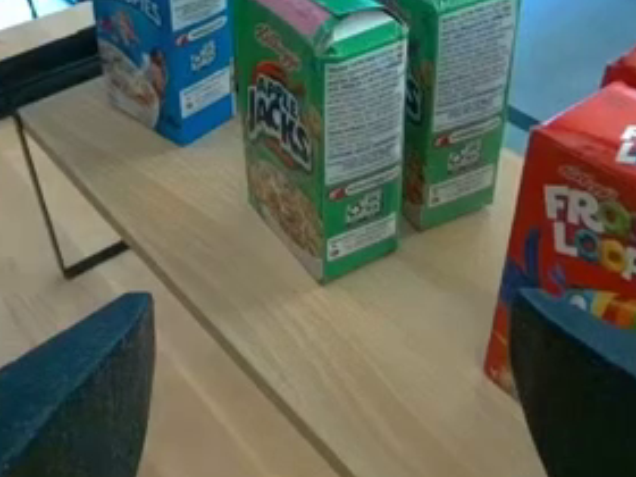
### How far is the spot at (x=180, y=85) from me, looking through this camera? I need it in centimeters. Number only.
39.0

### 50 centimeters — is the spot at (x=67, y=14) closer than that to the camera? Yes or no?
No.

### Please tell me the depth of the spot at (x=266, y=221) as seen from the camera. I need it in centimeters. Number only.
36.4

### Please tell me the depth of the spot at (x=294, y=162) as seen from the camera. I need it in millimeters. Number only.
310

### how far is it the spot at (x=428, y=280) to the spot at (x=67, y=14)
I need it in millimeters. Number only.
678

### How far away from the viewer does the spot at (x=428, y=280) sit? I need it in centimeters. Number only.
34.1

